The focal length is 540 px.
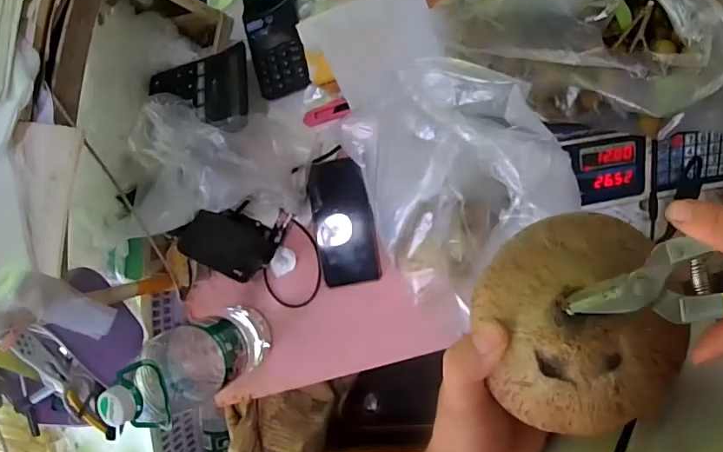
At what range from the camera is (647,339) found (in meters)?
0.227

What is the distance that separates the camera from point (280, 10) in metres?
0.700

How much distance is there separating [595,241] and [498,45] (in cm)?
22.6

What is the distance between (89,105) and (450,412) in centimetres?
63.2

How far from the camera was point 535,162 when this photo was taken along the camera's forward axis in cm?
37.6

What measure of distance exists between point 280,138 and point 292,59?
11.0 cm

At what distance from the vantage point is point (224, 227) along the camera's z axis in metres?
0.632

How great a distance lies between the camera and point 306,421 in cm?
115.9

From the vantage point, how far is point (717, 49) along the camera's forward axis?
270 mm

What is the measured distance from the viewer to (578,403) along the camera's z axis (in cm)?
23.9

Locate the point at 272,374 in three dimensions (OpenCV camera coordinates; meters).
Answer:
(-0.130, 0.200, 0.725)

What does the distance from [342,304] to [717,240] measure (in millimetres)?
550

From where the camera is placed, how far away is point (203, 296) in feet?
2.445

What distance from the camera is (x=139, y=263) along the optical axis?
69.9 centimetres

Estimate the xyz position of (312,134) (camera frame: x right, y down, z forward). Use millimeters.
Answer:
(-69, -122, 714)

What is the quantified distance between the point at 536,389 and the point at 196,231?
19.03 inches

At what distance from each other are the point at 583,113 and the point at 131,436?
1.095m

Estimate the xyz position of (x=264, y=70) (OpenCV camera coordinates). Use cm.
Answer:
(-14.2, -21.3, 71.3)
